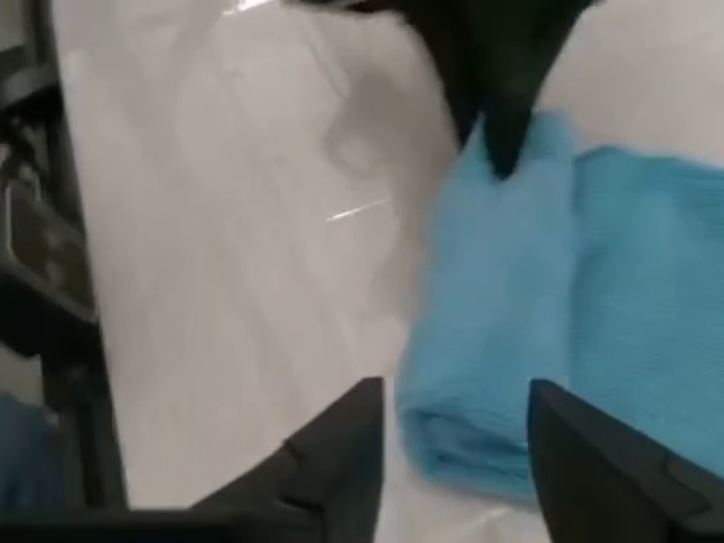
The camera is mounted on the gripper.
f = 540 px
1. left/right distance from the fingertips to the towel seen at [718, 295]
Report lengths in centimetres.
Just about 9.9 centimetres right.
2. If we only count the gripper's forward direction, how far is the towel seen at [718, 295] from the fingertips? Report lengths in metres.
0.085 metres in the pointing direction.
